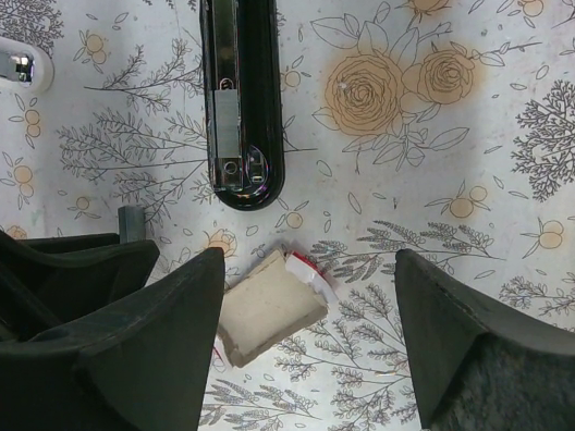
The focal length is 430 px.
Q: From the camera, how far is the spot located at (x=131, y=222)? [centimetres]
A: 25.7 centimetres
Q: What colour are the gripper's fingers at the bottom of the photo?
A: Black
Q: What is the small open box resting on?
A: A floral-patterned surface
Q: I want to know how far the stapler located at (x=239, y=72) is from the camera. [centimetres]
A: 19.9 centimetres
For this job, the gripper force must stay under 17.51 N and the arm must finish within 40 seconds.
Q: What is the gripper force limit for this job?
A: The gripper force must stay under 17.51 N.
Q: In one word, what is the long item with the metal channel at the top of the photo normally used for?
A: Stapling
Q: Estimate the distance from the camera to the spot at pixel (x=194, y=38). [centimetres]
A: 22.9 centimetres
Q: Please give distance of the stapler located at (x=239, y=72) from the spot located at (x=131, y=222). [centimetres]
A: 11.5 centimetres
